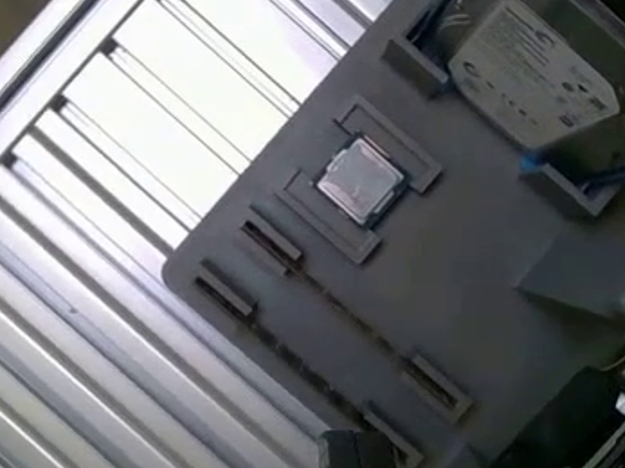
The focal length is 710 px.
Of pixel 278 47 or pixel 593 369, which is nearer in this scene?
pixel 593 369

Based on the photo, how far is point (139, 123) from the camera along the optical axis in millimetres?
368

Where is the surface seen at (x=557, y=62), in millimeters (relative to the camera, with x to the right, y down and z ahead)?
(88, -62, 257)

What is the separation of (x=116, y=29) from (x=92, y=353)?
0.17m

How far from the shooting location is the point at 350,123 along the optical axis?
0.35 meters

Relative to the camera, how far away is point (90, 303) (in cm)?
36.9

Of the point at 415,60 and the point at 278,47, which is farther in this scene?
the point at 278,47

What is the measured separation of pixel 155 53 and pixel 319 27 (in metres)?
0.09

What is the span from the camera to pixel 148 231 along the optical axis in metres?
0.37

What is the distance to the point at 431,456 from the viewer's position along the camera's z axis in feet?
1.19

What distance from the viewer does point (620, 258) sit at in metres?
0.26

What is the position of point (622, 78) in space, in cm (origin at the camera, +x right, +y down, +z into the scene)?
(10.3, -5.2, 23.7)

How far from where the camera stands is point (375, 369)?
362mm

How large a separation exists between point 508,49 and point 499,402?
0.18 m

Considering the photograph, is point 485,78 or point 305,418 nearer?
point 485,78

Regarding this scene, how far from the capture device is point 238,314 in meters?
0.34

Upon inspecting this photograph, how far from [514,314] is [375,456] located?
0.755 ft

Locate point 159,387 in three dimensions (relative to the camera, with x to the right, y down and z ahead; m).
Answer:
(-0.080, 0.080, 0.370)

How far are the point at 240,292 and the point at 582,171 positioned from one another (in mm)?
173

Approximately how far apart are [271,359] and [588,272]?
0.518 ft

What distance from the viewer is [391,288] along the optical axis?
362 mm
